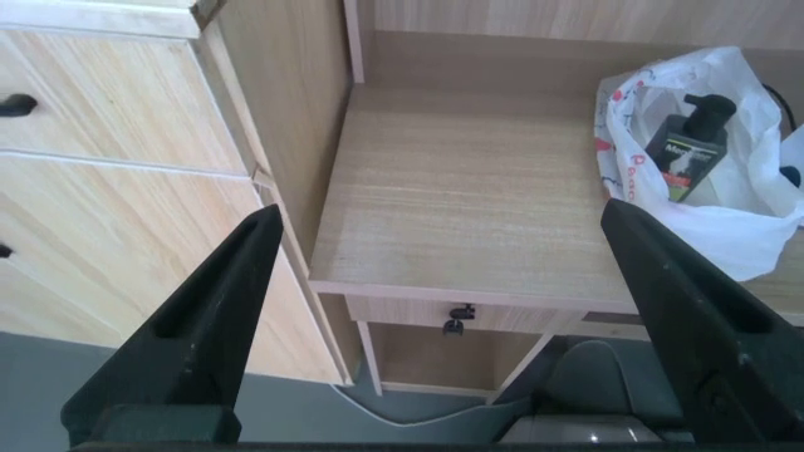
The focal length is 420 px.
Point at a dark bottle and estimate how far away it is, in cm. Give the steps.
Pixel: (685, 150)
Endpoints: (666, 121), (717, 163)
Span in pixels = √((717 − 666)² + (163 − 121)²) = 66 px
True span ≈ 6.8 cm
Depth = focal length × true span / span in pixels = 420 × 6.8 / 66 = 43.3 cm
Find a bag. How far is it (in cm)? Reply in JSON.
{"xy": [738, 217], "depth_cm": 37.6}
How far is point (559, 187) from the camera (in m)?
0.516
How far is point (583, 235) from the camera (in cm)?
47.8
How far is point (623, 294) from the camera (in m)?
0.437
